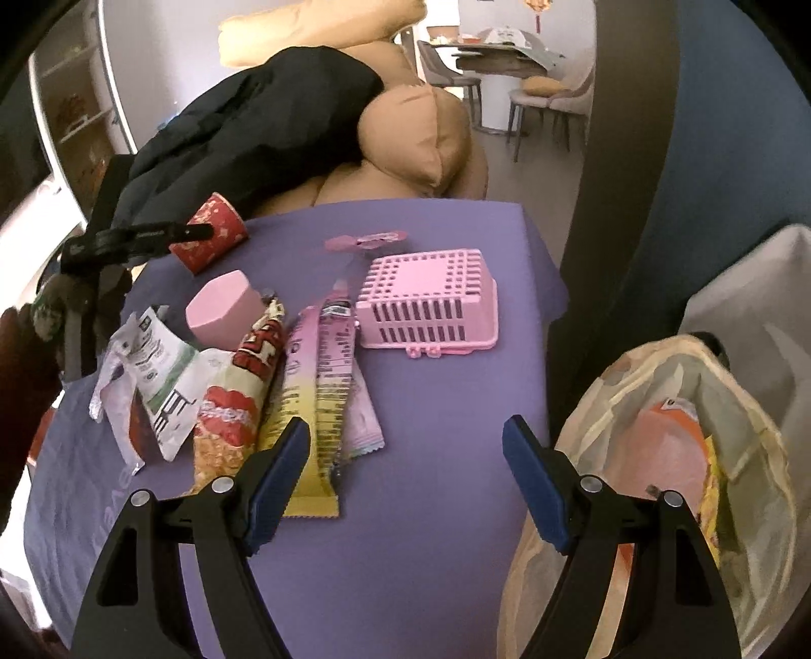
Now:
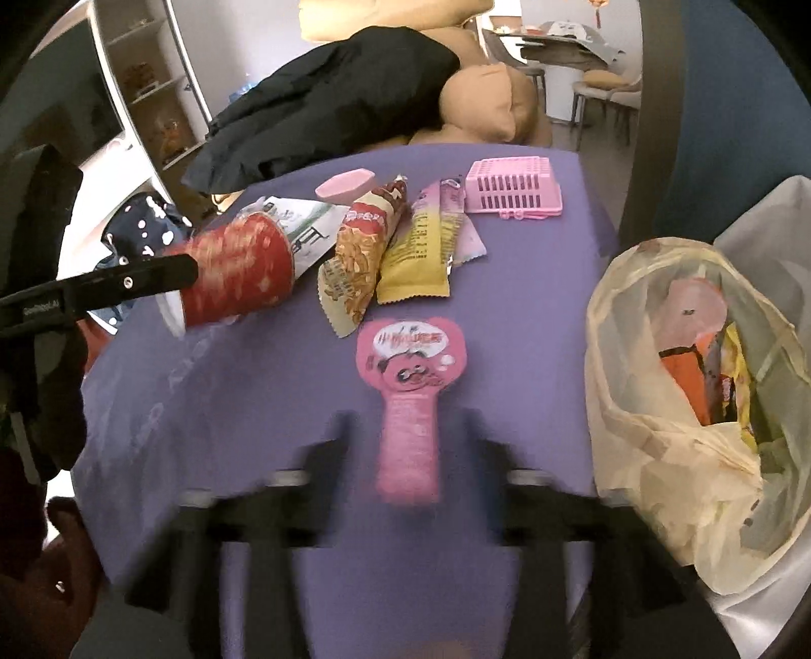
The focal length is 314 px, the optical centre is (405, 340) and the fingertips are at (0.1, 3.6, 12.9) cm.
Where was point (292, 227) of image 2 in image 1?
[160, 377]
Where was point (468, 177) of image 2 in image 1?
[360, 302]
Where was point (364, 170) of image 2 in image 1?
[240, 274]
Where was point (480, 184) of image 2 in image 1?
[377, 312]
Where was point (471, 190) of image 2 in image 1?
[365, 319]
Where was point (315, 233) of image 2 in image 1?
[179, 399]
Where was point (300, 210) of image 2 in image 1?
[169, 347]
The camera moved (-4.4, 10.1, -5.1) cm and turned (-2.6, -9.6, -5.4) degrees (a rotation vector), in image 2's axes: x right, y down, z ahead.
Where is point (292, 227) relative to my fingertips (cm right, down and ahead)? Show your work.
Same point in image 1: (160, 377)
Lens distortion: too large to triangulate
Estimated depth ≈ 24.6 cm
Right of the camera ≈ -9.8 cm
Down from the camera ≈ -9.8 cm
Offset = (right, down, depth) − fingertips = (-9.8, -9.8, 24.6) − (0.1, 3.6, 12.9) = (-9.9, -13.4, 11.7) cm
If I closed now, would that point be between the fingertips? no
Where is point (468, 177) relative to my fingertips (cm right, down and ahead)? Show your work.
Same point in image 1: (360, 302)
Lens distortion: too large to triangulate
Estimated depth ≈ 22.6 cm
Right of the camera ≈ 5.1 cm
Down from the camera ≈ -13.2 cm
Offset = (right, down, depth) − fingertips = (5.1, -13.2, 22.6) − (0.1, 3.6, 12.9) = (5.0, -16.8, 9.7) cm
If I closed now, would that point be between the fingertips? no
